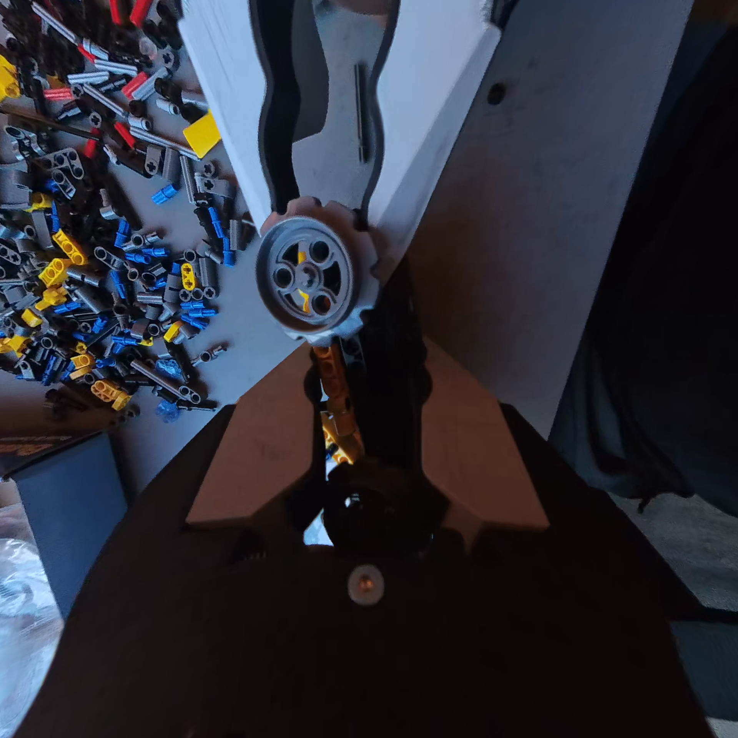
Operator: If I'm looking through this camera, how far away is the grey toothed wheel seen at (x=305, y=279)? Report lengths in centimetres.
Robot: 8.4 cm, roughly.
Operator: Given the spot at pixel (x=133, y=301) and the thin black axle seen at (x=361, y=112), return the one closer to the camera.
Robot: The nearer one is the thin black axle seen at (x=361, y=112).
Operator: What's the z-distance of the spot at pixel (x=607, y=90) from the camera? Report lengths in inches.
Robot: Around 5.9 in.
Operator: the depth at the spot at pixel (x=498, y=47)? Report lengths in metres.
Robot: Roughly 0.150 m from the viewpoint.
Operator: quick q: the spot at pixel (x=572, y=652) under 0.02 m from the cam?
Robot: No.
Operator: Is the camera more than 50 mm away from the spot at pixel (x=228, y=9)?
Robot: Yes.
